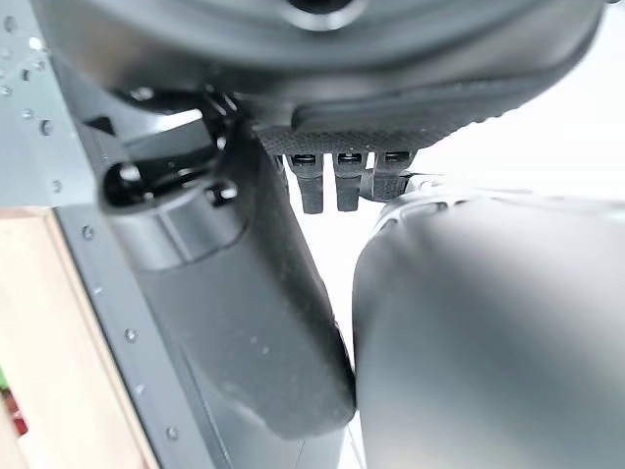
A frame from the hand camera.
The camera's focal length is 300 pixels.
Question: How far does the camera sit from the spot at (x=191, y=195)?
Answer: Approx. 49 millimetres.

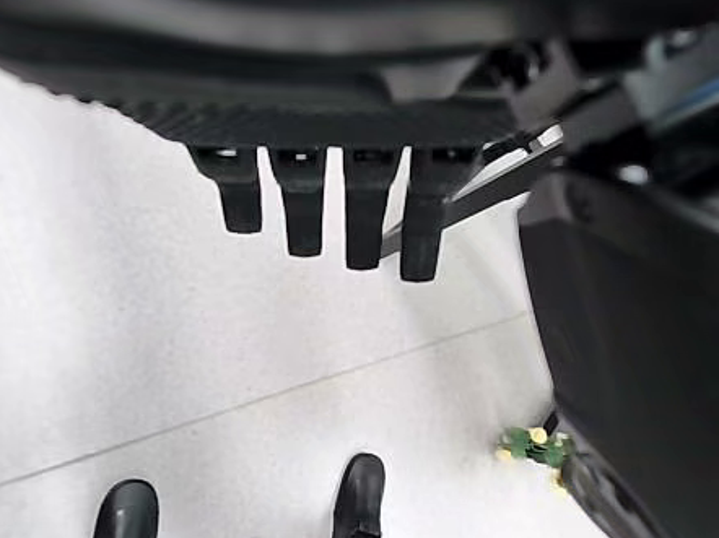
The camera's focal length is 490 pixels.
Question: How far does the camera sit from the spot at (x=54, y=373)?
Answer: Approx. 537 millimetres.

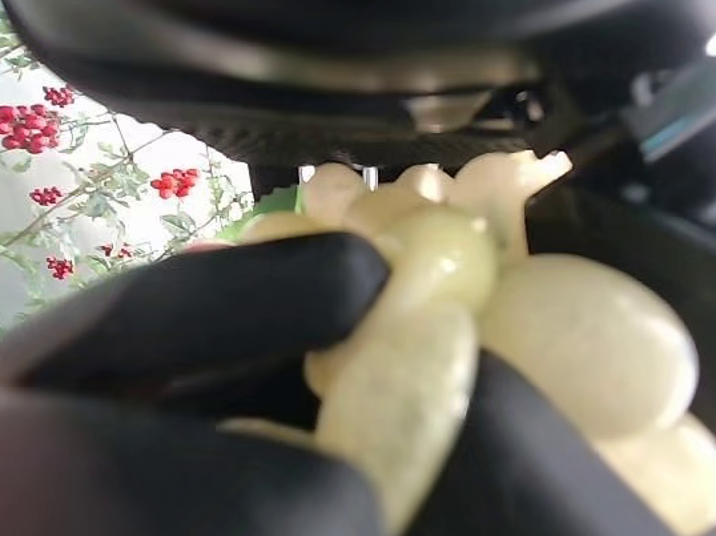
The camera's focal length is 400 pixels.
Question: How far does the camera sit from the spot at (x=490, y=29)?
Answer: Approx. 48 millimetres.

